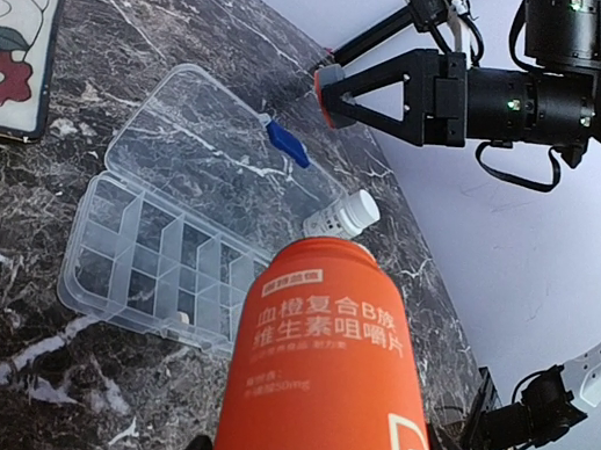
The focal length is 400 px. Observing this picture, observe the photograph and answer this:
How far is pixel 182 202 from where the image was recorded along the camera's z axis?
23.1cm

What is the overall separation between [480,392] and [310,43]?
2.244ft

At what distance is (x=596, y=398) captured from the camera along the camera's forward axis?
362 mm

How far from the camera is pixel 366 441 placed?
0.214 feet

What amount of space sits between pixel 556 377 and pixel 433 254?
1.196 feet

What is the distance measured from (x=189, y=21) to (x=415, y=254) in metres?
0.45

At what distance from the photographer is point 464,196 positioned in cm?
71.9

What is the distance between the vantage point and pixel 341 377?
7.7 cm

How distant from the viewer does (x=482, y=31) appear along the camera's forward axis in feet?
2.31

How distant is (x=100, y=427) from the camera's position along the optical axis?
12.8 centimetres

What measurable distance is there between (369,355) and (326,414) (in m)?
0.02

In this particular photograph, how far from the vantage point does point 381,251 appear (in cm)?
46.9

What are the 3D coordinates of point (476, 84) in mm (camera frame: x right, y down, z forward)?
(123, -101, 251)

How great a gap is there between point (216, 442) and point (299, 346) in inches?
1.13

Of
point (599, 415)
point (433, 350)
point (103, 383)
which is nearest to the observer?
point (103, 383)

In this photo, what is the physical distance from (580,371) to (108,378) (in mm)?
507

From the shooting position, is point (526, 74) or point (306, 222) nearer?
point (526, 74)

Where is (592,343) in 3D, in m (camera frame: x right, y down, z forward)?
(0.533, 0.212, 0.568)

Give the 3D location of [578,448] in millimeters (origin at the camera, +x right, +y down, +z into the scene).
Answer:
(538, 428, 552)

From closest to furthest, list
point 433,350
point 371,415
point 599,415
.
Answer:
point 371,415
point 433,350
point 599,415

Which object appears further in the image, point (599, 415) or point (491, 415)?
point (599, 415)

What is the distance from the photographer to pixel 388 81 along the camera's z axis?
26.0 cm

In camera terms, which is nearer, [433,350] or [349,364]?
[349,364]
